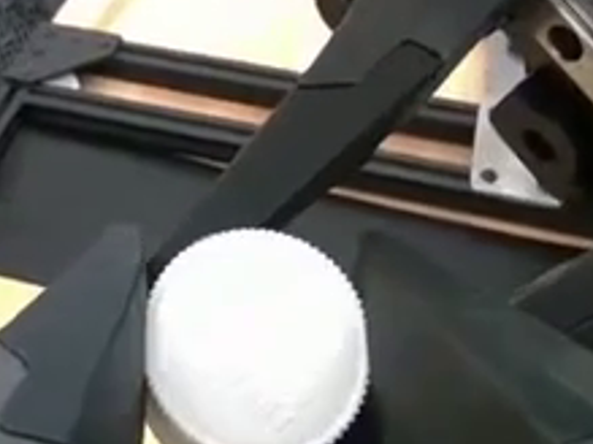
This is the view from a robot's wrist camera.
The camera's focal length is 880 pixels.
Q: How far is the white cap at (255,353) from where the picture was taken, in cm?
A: About 9.7 cm.
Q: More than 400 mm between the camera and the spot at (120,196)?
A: yep
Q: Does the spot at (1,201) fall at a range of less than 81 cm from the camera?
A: yep
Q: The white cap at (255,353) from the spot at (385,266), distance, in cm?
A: I get 1.7 cm.
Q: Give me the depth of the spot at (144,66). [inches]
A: It's about 22.3 in away.
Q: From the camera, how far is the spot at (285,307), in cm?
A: 9.9 cm or so.
